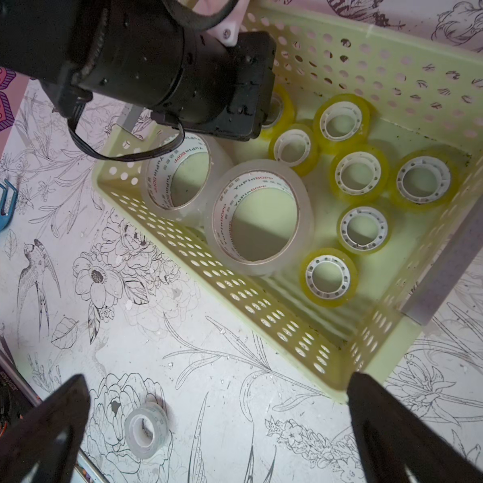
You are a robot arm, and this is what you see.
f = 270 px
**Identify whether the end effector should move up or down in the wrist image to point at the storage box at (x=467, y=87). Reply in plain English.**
Move the hand up.

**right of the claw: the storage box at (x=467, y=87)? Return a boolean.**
True

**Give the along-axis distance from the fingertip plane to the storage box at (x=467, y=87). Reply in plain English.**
Around 14.2 cm forward.

